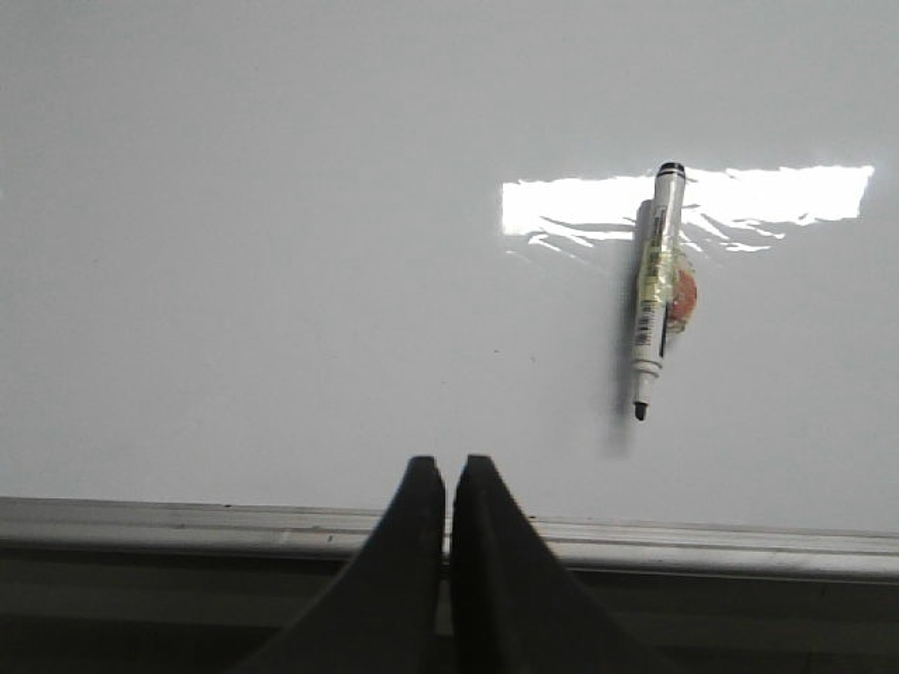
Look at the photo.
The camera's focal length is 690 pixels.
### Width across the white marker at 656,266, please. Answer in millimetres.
Around 16 millimetres across.

